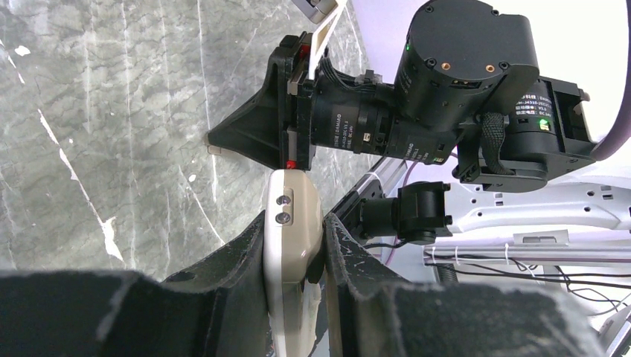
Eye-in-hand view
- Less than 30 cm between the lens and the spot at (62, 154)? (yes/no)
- yes
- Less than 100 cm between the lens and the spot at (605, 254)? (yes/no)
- yes
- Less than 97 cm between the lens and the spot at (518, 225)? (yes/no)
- yes
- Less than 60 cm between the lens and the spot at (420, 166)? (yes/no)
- no
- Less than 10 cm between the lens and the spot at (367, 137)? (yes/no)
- no
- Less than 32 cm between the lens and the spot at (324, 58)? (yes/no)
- yes
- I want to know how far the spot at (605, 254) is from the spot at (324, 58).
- Estimated: 73.5 cm.
